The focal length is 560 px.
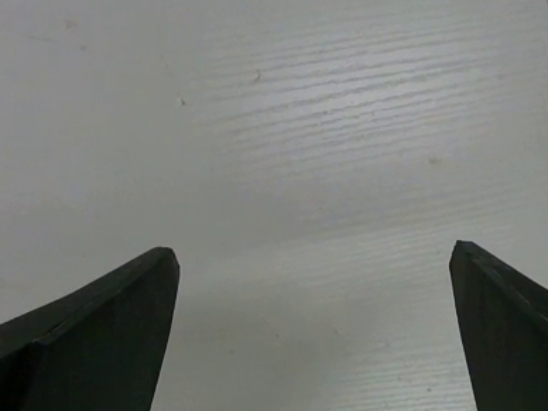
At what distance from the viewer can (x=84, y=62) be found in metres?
0.27

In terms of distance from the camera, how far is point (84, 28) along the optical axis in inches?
10.78

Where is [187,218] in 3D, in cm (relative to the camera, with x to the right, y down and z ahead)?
(-4.0, 0.6, 26.8)

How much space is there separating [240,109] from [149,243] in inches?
3.01

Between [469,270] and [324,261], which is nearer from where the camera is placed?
[469,270]

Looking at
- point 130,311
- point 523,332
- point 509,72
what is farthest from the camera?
point 509,72

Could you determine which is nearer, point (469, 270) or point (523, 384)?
point (523, 384)

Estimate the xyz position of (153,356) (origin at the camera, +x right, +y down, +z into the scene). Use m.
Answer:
(-0.028, 0.035, 0.133)

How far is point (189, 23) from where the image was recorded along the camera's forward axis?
0.874 feet

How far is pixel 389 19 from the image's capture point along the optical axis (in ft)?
0.83

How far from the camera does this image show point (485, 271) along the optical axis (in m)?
0.12

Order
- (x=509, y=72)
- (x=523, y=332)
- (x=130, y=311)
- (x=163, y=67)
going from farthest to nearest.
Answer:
1. (x=163, y=67)
2. (x=509, y=72)
3. (x=130, y=311)
4. (x=523, y=332)

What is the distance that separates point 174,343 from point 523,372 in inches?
7.99

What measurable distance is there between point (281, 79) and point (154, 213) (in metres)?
0.09

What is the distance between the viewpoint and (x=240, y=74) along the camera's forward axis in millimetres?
263

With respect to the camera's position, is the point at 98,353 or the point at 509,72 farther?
the point at 509,72

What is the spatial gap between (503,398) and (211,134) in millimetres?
192

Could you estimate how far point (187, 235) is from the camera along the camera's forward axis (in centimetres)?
26.9

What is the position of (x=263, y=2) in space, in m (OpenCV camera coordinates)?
(-0.005, -0.096, 0.261)

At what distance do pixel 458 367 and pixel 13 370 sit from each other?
217mm

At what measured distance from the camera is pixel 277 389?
264mm

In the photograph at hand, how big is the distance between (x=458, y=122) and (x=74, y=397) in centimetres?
20.6

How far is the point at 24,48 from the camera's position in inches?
10.95
